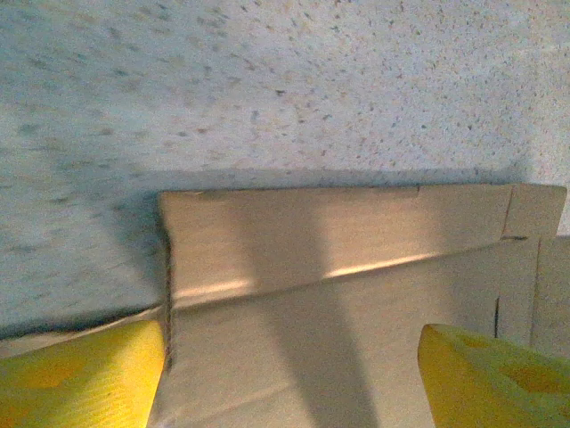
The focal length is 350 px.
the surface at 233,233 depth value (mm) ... 158
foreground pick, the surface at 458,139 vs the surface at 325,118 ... surface at 325,118
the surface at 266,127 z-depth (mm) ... 163
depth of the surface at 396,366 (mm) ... 229
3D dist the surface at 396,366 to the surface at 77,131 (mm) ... 225
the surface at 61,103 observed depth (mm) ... 119
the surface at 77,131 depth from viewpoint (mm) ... 122
